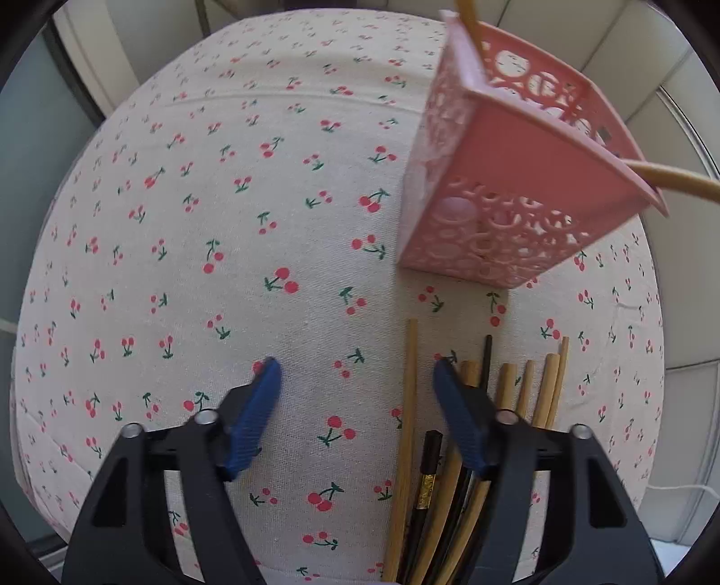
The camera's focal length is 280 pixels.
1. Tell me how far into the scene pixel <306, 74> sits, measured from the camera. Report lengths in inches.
~6.7 inches
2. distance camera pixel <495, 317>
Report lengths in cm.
~13.3 centimeters
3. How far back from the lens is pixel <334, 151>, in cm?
~15.1 centimeters
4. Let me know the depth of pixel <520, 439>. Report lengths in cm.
~6.3 centimeters
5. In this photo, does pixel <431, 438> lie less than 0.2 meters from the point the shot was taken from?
yes
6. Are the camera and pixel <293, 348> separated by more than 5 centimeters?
yes
